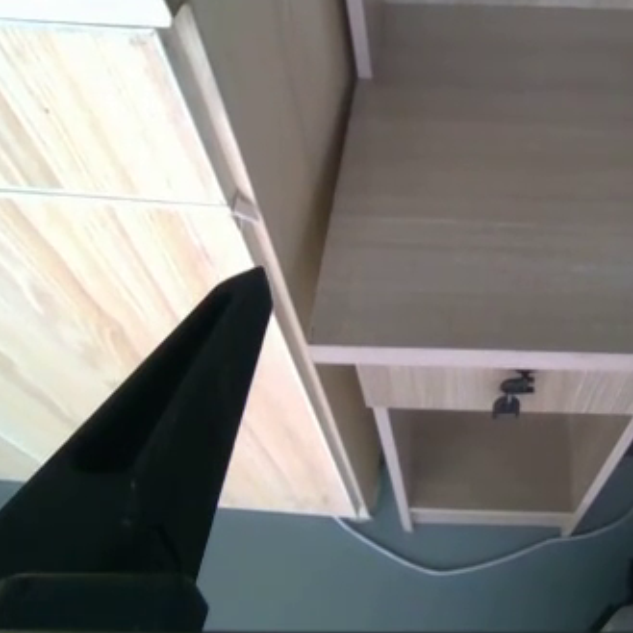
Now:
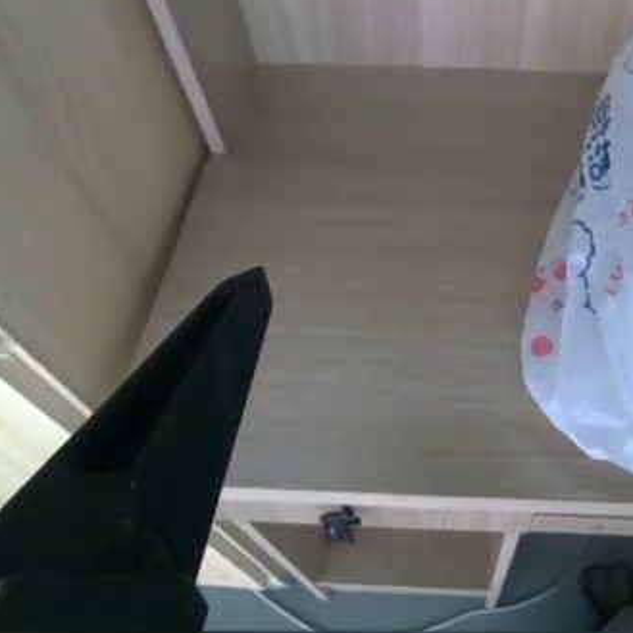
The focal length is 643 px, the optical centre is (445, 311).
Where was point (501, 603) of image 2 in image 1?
[578, 529]
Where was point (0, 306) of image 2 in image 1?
[253, 177]
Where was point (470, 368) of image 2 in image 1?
[627, 254]
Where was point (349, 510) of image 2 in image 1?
[528, 376]
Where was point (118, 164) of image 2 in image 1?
[311, 72]
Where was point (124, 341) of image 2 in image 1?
[307, 236]
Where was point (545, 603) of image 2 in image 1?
[611, 536]
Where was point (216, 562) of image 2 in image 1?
[328, 480]
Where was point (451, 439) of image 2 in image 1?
[620, 310]
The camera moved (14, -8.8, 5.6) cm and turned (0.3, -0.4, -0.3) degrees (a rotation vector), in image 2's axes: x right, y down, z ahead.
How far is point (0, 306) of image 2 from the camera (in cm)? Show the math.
In image 1: (253, 177)
Lens distortion: small
Without the rotation = (253, 177) rotated by (-0.3, 0.4, 0.3) degrees = (259, 180)
Disparity in x = 259 - 0 = 259 px
Pixels from centre = 259 - 445 = -186 px
Depth = (focal length * move right - pixels from centre * move ahead) / disparity = (643 * 14 - (-186) * 5.6) / 259 = (9002 - (-1041.6)) / 259 = 10043.6 / 259 = 38.8 cm
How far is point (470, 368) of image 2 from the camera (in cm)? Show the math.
In image 1: (627, 254)
Lens distortion: small
Without the rotation = (627, 254) rotated by (-0.3, 0.4, 0.3) degrees = (632, 258)
Disparity in x = 632 - 470 = 162 px
Pixels from centre = 632 - 445 = 187 px
Depth = (focal length * move right - pixels from centre * move ahead) / disparity = (643 * 14 - 187 * 5.6) / 162 = (9002 - 1047.2) / 162 = 7954.8 / 162 = 49.1 cm
